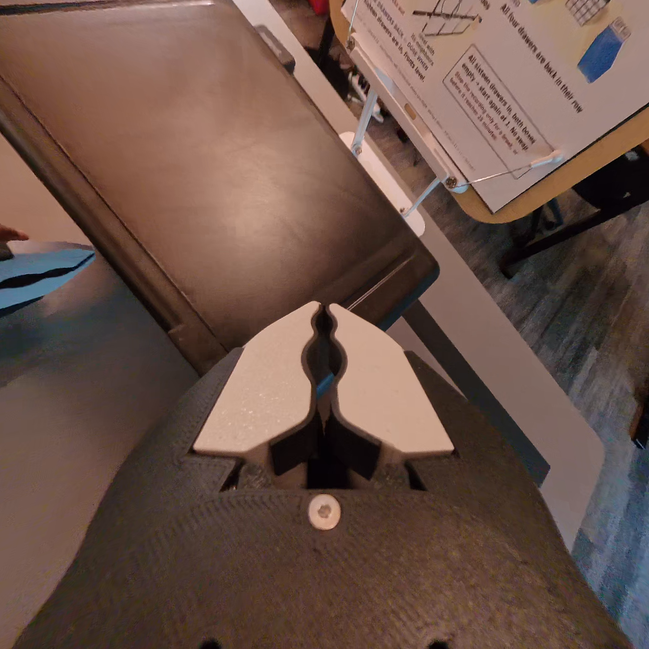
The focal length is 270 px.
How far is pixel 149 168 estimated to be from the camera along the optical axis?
13.7 cm

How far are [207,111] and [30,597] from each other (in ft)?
1.307

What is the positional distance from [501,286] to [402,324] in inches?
59.81

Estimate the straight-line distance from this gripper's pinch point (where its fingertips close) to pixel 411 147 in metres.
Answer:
1.934

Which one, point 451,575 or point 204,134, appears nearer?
point 451,575

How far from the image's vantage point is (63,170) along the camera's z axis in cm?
12.4

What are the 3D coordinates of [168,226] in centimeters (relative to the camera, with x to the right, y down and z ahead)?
(-7.6, -4.8, 13.3)

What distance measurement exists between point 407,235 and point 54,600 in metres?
0.203

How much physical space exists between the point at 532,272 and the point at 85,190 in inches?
86.29

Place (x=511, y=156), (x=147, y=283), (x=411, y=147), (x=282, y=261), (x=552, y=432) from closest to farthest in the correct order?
(x=147, y=283) < (x=282, y=261) < (x=511, y=156) < (x=552, y=432) < (x=411, y=147)

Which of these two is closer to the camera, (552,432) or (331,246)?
(331,246)

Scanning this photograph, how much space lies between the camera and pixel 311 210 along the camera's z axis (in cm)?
16.4

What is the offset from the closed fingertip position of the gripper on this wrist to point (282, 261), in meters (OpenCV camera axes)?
(-0.023, -0.026, 0.004)

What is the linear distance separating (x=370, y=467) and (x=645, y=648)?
8.067ft

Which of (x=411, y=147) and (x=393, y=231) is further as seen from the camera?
(x=411, y=147)

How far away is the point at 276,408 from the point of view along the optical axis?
7.4 cm

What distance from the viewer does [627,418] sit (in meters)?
1.689

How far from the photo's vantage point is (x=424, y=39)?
27.3 centimetres

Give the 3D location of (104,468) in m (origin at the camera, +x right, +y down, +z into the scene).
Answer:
(-0.213, 0.139, 0.264)

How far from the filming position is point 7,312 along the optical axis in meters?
0.242

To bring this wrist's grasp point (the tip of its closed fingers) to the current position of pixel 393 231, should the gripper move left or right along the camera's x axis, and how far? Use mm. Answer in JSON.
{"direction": "right", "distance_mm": 47}

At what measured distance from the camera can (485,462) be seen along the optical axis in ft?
0.205

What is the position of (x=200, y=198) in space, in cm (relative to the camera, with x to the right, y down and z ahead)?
(-6.4, -6.6, 14.2)

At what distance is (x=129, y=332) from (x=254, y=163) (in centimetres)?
24.7

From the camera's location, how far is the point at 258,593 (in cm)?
4.1

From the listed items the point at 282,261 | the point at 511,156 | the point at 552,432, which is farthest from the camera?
the point at 552,432

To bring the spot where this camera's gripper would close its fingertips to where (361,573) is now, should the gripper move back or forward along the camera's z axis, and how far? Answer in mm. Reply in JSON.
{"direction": "back", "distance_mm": 102}
